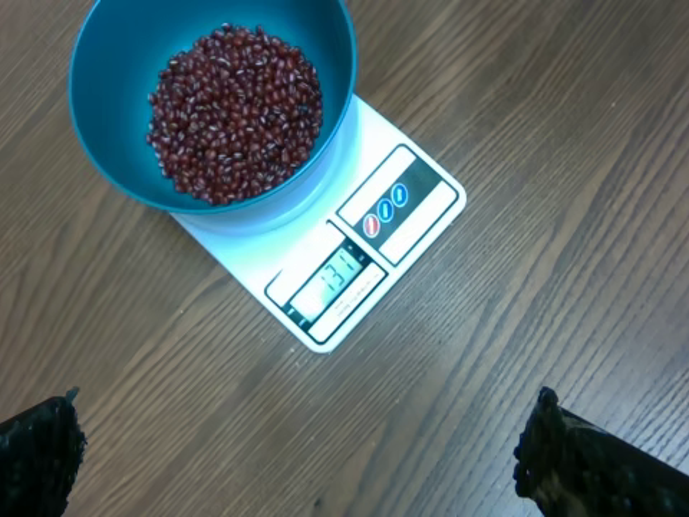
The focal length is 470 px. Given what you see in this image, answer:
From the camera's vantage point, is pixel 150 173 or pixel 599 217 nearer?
pixel 150 173

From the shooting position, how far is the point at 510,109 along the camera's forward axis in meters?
0.348

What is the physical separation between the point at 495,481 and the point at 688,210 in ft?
0.734

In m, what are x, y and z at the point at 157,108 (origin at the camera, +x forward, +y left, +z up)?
(0.312, 0.130, 0.104)

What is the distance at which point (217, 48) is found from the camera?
312 millimetres

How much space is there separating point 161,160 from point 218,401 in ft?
0.570

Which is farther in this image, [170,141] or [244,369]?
[244,369]

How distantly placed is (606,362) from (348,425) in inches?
6.95

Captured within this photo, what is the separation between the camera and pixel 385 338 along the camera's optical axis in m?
0.329

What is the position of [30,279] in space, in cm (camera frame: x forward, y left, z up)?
(35.1, 25.0, -1.7)

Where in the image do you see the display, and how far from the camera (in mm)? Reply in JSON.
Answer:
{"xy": [327, 273], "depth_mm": 321}

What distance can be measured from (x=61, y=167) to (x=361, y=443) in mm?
318

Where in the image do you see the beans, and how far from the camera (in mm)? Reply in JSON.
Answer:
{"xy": [234, 106], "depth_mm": 302}

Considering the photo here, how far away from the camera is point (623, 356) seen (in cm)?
31.9

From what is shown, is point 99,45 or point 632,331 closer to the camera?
point 99,45

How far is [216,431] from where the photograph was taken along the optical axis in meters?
0.325

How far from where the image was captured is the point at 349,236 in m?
0.322

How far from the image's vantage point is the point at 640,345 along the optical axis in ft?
1.049

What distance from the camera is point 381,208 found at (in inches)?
12.74
